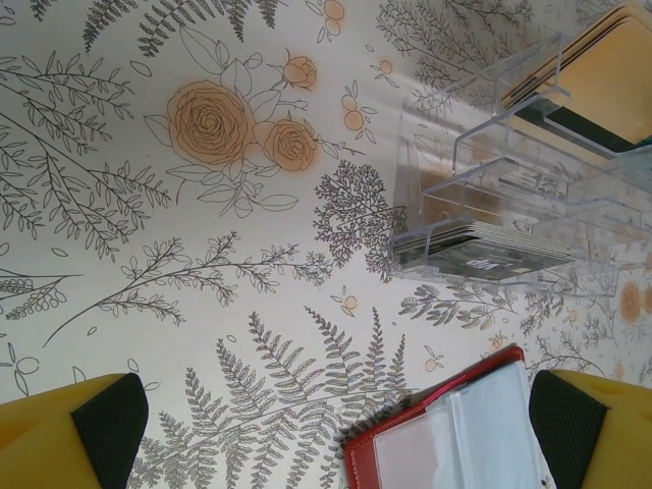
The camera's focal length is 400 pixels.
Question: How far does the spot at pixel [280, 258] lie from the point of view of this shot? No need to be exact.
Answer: It's about 8 inches away.

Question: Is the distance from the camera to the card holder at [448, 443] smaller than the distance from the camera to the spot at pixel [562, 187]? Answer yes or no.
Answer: yes

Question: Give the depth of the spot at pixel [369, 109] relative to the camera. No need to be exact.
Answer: Roughly 9 inches.

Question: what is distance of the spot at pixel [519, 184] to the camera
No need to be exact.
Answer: Depth: 12 inches.

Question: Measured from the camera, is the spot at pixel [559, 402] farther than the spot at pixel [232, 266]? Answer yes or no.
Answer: no

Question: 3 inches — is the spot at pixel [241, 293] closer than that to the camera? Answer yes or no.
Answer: no

